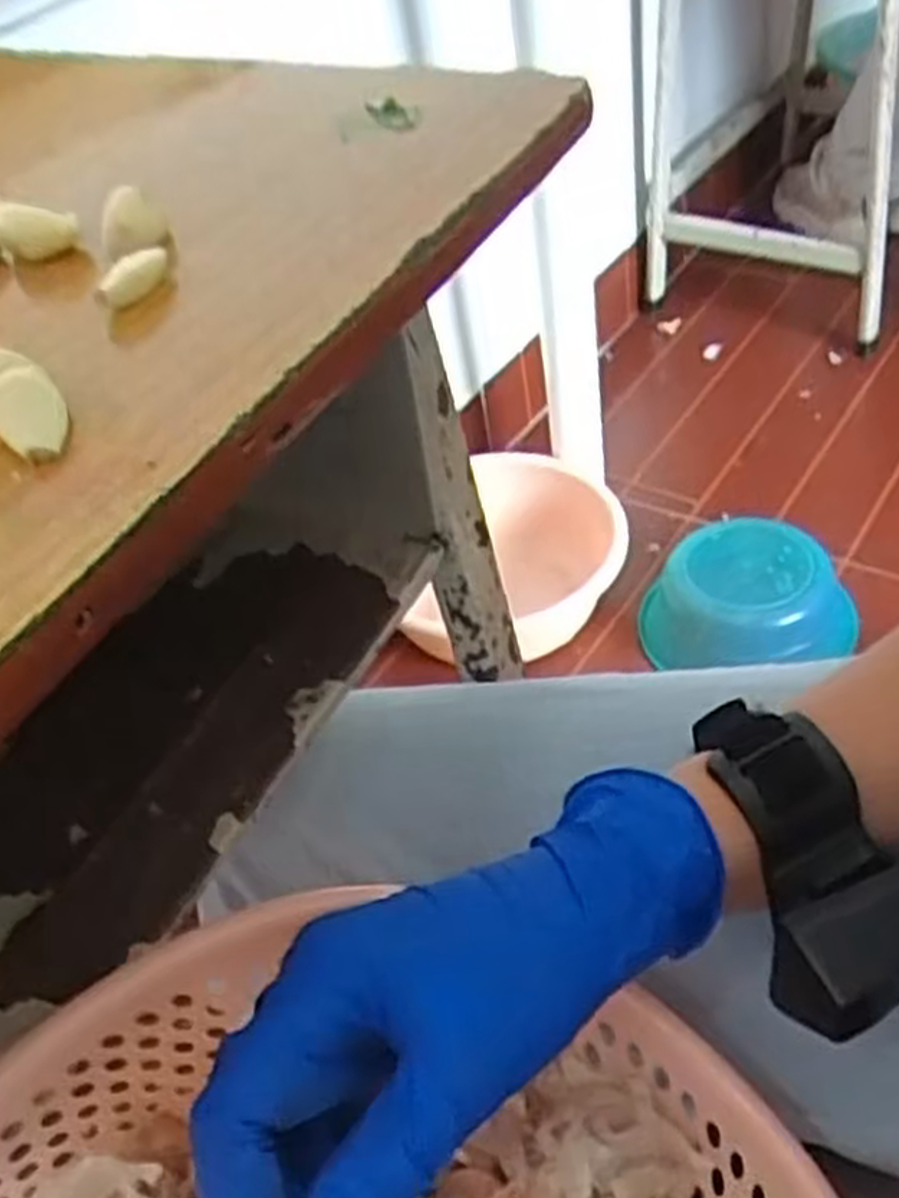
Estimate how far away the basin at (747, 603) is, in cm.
117.0
